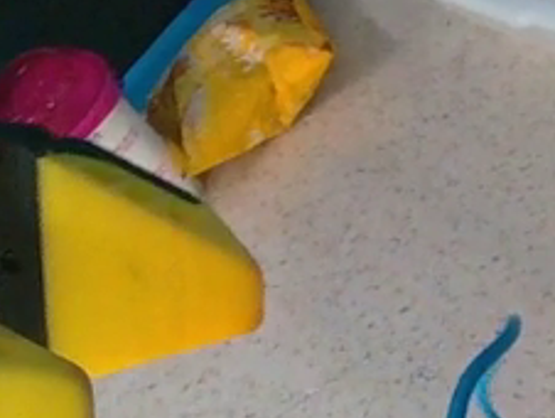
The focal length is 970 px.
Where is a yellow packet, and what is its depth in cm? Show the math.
Position in the image: (251, 65)
Endpoints: (207, 26), (275, 134)
Size in pixels = √((275 − 207)² + (134 − 26)²) = 128 px
Actual size ≈ 7.8 cm
Depth = focal length × actual size ÷ size in pixels = 970 × 7.8 ÷ 128 = 59.1 cm
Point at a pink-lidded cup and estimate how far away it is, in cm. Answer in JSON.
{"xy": [60, 89], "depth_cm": 50.3}
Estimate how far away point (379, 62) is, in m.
0.56
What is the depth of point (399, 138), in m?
0.51
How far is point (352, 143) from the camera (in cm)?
53.0
